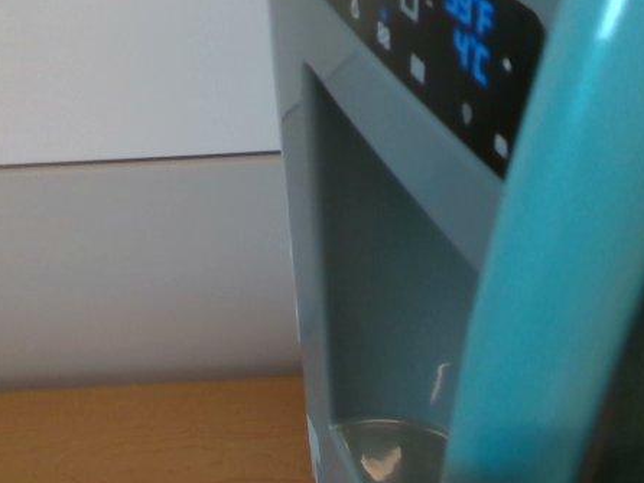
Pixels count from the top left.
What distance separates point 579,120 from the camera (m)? 0.095m
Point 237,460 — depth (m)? 0.544m
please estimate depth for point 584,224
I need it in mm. 100mm
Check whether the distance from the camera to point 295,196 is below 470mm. Yes
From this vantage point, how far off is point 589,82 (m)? 0.093m
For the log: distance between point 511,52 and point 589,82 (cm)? 3.3cm
